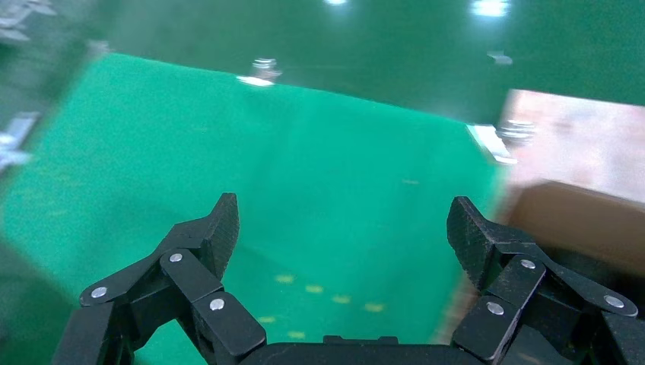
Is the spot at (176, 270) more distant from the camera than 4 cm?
yes
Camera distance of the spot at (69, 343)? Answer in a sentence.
I'd say 7.1 cm.
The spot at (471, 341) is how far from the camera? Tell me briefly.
Approximately 7.1 cm.
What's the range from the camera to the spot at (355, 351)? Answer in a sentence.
It's roughly 6.9 cm from the lens.
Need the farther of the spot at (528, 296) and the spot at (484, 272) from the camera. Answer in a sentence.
The spot at (484, 272) is the farther one.
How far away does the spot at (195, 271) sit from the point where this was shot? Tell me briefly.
Looks like 9.4 cm.
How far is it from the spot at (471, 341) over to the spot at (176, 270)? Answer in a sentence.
It's about 7.8 cm.
